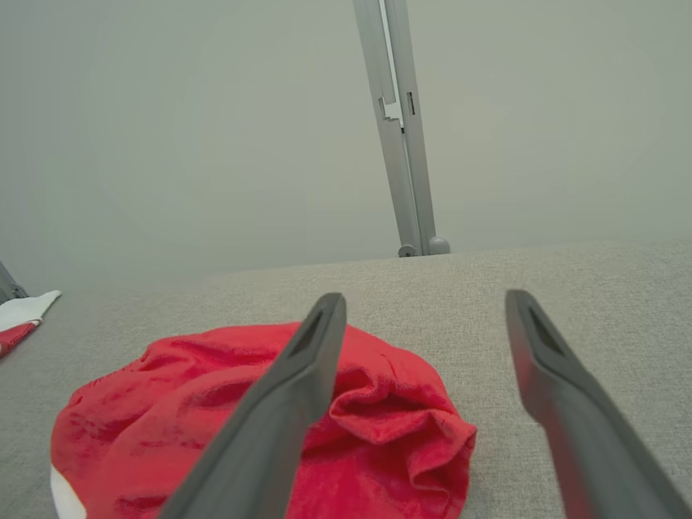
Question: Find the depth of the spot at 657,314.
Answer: Roughly 0.270 m from the viewpoint.

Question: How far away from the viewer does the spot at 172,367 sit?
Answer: The spot at 172,367 sits about 0.267 m away.

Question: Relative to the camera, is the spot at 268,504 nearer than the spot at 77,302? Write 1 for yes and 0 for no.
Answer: 1

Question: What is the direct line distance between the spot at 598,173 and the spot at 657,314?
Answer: The distance is about 0.428 m.

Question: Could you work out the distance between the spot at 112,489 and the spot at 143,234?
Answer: Approximately 0.766 m.

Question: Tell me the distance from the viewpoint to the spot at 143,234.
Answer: Approximately 0.911 m.

